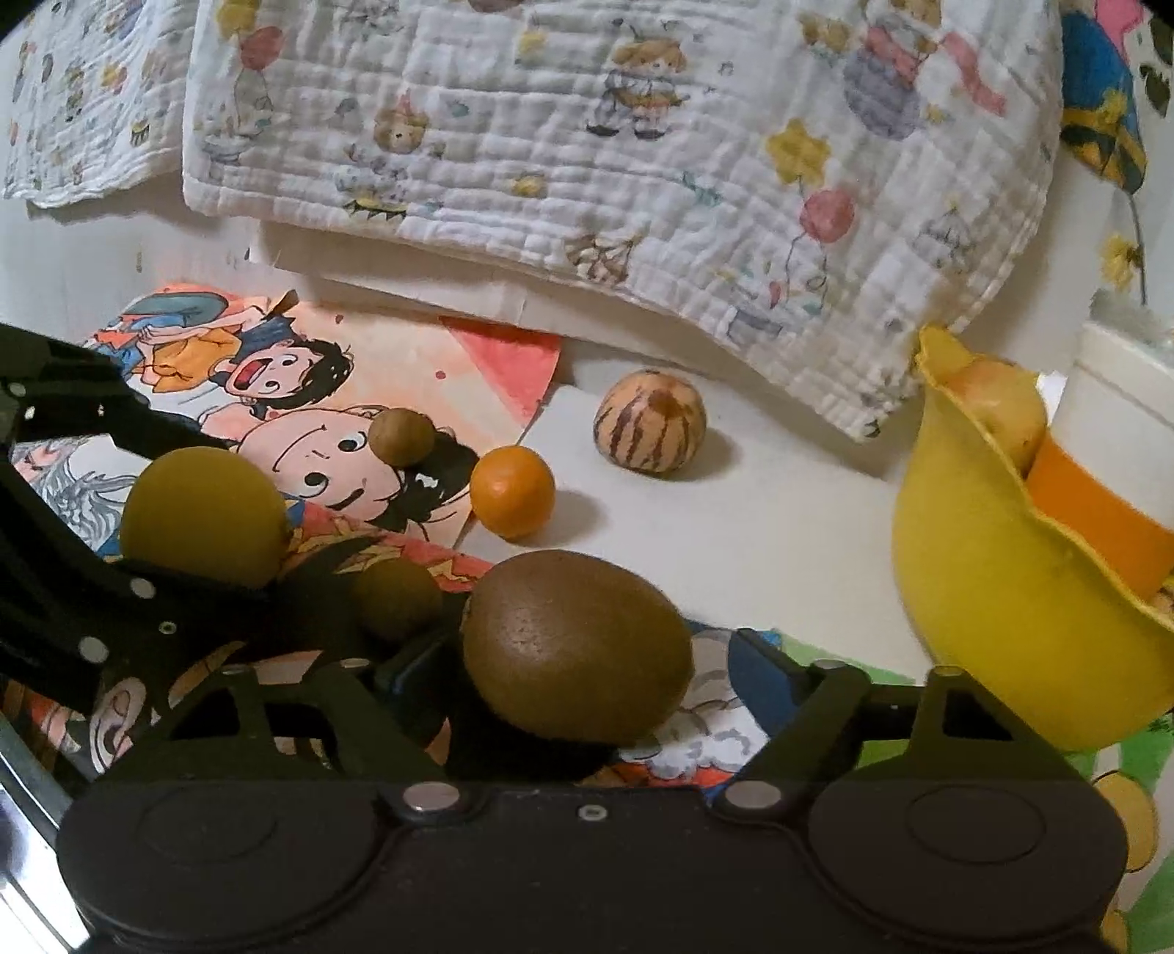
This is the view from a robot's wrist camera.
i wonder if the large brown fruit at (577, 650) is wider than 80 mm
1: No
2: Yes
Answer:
1
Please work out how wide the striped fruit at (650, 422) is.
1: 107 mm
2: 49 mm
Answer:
2
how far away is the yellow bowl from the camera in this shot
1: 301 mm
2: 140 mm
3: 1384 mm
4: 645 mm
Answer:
2
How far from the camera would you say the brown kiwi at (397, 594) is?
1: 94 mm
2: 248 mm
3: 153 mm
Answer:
3
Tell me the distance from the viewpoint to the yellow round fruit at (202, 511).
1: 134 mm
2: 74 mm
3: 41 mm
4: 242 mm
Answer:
1
